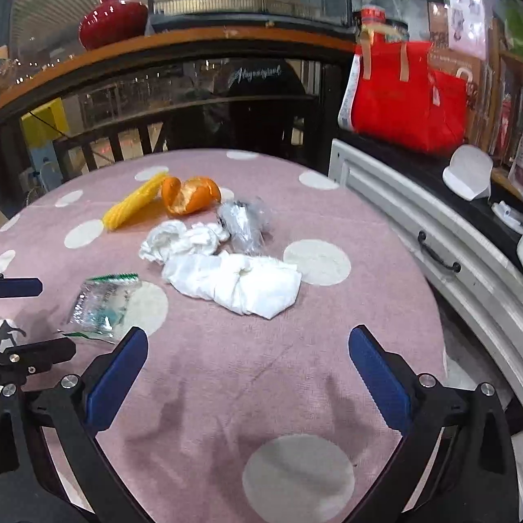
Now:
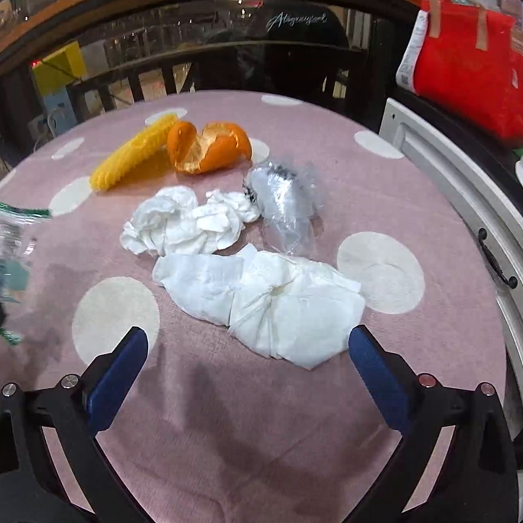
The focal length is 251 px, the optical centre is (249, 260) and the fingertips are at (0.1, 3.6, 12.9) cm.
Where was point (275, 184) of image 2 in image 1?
[236, 211]
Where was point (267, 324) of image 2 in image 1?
[238, 292]
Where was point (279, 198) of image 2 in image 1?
[239, 219]
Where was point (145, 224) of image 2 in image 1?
[157, 241]
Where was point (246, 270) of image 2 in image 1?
[222, 262]
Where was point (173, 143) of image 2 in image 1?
[167, 192]
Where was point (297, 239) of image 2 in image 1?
[252, 242]
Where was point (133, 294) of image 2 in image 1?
[148, 290]
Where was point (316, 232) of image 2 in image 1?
[268, 243]
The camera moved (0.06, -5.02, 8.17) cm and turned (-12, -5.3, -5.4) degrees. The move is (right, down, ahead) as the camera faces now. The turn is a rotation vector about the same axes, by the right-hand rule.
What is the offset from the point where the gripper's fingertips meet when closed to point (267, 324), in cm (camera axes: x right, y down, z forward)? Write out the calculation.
In image 1: (238, 292)
Lens distortion: small
With the camera's turn undone = (238, 292) rotated by (12, 5.3, 5.4) degrees = (261, 239)
Disparity in y = 239 - 324 = -85 px
Pixels from centre = 239 - 260 = -21 px
Depth = (focal length * move down - pixels from centre * move ahead) / disparity = (251 * (-5.02) - (-21) * 8.17) / (-85) = (-1260.02 - (-171.57)) / (-85) = -1088.45 / (-85) = 12.8 cm
Right of the camera = (x - centre x) * depth / focal length = (267 - 249) * 12.8 / 251 = 0.9 cm
Down from the camera = (y - centre y) * depth / focal length = (324 - 260) * 12.8 / 251 = 3.3 cm
Offset = (right, down, depth) - fingertips = (0.9, 3.3, 12.8) - (0.1, 3.6, 12.9) = (0.8, -0.3, -0.1) cm
Would the fingertips close on that exact spot? yes
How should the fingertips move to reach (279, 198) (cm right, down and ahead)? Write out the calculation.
In image 1: (239, 219)
Lens distortion: small
With the camera's turn undone = (239, 219) rotated by (12, 5.3, 5.4) degrees = (269, 163)
Disparity in y = 163 - 198 = -35 px
Pixels from centre = 163 - 260 = -97 px
Depth = (focal length * move down - pixels from centre * move ahead) / disparity = (251 * (-5.02) - (-97) * 8.17) / (-35) = (-1260.02 - (-792.49)) / (-35) = -467.53 / (-35) = 13.4 cm
Right of the camera = (x - centre x) * depth / focal length = (279 - 249) * 13.4 / 251 = 1.6 cm
Down from the camera = (y - centre y) * depth / focal length = (198 - 260) * 13.4 / 251 = -3.3 cm
Offset = (right, down, depth) - fingertips = (1.6, -3.3, 13.4) - (0.1, 3.6, 12.9) = (1.5, -6.9, 0.5) cm
Would the fingertips close on that exact spot? no
